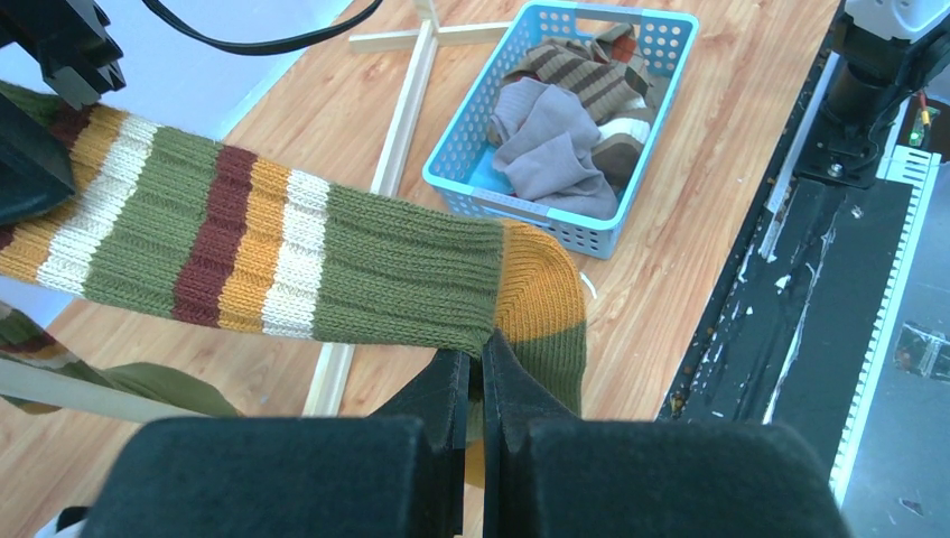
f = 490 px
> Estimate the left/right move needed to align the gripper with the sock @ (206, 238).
The sideways correction needed to align the end effector with the sock @ (206, 238) is 3.2 in left.
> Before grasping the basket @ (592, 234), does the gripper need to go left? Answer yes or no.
No.
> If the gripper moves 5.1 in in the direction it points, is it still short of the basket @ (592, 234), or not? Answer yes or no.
Yes.
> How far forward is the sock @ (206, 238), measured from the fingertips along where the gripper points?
Projected onto the approach axis, the distance from the fingertips to the sock @ (206, 238) comes to 0.7 in.
